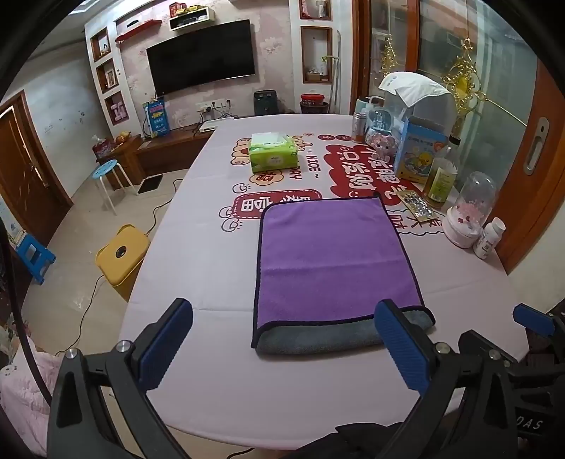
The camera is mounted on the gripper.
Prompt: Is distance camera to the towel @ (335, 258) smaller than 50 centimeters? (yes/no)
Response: Yes.

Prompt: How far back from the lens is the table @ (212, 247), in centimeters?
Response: 43.7 centimeters.

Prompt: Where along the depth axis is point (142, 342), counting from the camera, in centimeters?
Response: 6.8 centimeters.

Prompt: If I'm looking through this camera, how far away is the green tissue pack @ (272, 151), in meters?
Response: 0.564 meters.

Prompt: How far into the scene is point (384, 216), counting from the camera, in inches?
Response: 18.1 inches.

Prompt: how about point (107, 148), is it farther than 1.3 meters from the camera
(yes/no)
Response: Yes.

